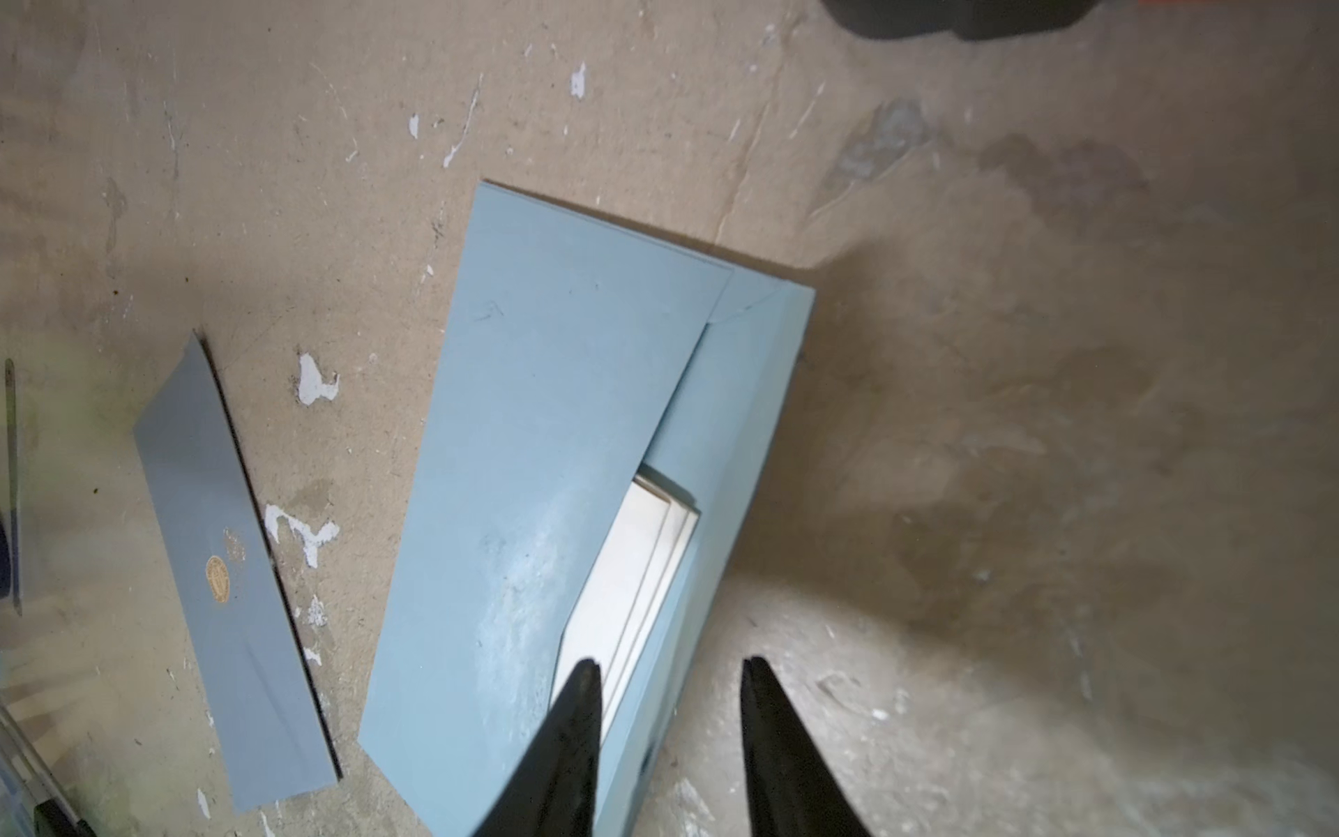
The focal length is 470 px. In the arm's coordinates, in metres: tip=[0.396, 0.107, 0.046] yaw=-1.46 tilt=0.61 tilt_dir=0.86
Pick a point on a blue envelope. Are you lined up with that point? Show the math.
Blue envelope: at (621, 350)
Going straight down, the gripper lands at: (725, 614)
Offset right in the image ≈ -0.030 m
Offset up in the image ≈ 0.067 m
Image right, in the arm's axes = (cos(yaw), sin(yaw)) = (cos(-1.46), sin(-1.46)) = (0.111, -0.994)
Image up, in the arm's axes = (-sin(yaw), cos(yaw)) = (0.994, 0.111)
Move = offset right × image right + offset up × image up = -0.030 × (0.111, -0.994) + 0.067 × (0.994, 0.111) = (0.063, 0.037) m
New position = tip + move = (0.396, 0.107) + (0.063, 0.037) = (0.459, 0.144) m
Length of the move = √(0.063² + 0.037²) = 0.073 m
Lined up (within 0.02 m)? 0.073 ≥ 0.02, so no
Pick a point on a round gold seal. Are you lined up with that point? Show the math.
Round gold seal: at (216, 570)
Going straight down, the gripper lands at: (725, 614)
Offset right in the image ≈ -0.286 m
Offset up in the image ≈ -0.033 m (measured in the arm's xy plane; from this camera angle, the point appears above the landing spot)
Image right, in the arm's axes = (cos(yaw), sin(yaw)) = (cos(-1.46), sin(-1.46)) = (0.111, -0.994)
Image up, in the arm's axes = (-sin(yaw), cos(yaw)) = (0.994, 0.111)
Move = offset right × image right + offset up × image up = -0.286 × (0.111, -0.994) + (-0.033) × (0.994, 0.111) = (-0.065, 0.281) m
New position = tip + move = (0.396, 0.107) + (-0.065, 0.281) = (0.331, 0.388) m
Length of the move = √((-0.065)² + 0.281²) = 0.288 m
Lined up (within 0.02 m)? 0.288 ≥ 0.02, so no
